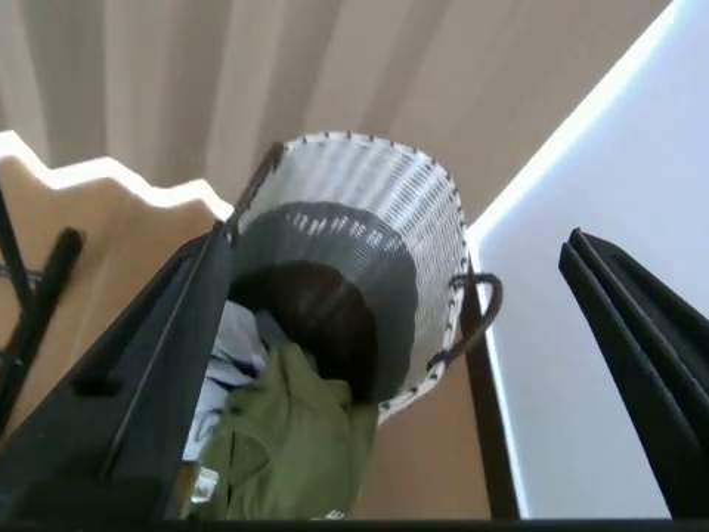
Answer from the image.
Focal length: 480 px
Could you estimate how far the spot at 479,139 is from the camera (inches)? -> Approximately 38.3 in
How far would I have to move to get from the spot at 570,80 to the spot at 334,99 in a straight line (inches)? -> Approximately 17.1 in
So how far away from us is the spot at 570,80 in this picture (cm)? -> Approximately 86.0 cm
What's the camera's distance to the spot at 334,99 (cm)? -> Approximately 89.5 cm
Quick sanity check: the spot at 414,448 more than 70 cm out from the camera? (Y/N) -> Y
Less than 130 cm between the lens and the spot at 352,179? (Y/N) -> Y
